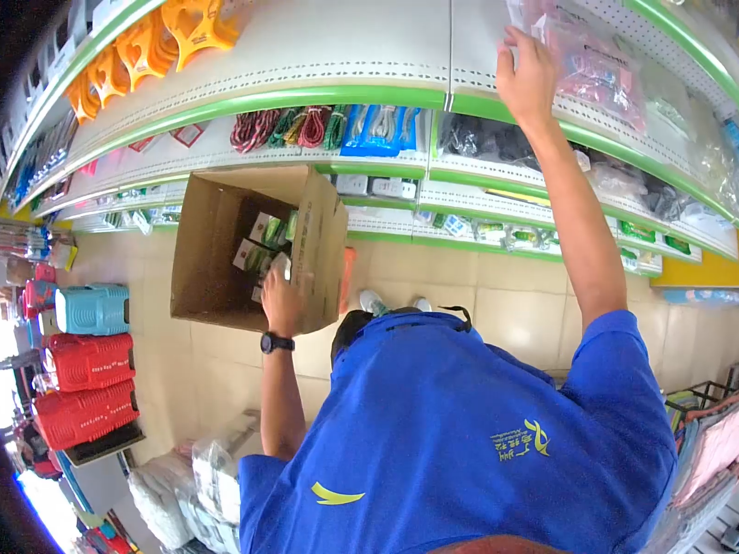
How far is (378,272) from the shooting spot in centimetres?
169.6

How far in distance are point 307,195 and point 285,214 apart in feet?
1.319

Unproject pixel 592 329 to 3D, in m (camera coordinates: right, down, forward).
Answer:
(0.247, 0.059, 0.241)

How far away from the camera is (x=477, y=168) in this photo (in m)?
0.663

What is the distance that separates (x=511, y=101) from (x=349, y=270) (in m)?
1.424

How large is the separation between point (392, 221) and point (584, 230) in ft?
3.997

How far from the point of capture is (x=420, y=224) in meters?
1.447

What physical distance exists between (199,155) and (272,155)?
0.313m

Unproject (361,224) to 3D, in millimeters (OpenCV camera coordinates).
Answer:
(-43, -276, 1486)

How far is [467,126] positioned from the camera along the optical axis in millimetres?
586

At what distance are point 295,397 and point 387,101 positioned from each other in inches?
22.51

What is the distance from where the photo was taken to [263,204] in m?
1.001

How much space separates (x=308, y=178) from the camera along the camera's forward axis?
646 mm

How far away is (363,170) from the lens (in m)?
0.697

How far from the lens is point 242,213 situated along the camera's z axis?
98.1cm

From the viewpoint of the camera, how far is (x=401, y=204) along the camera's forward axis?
1027 millimetres

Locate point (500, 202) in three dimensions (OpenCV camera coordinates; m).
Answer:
(0.499, -0.295, 0.991)
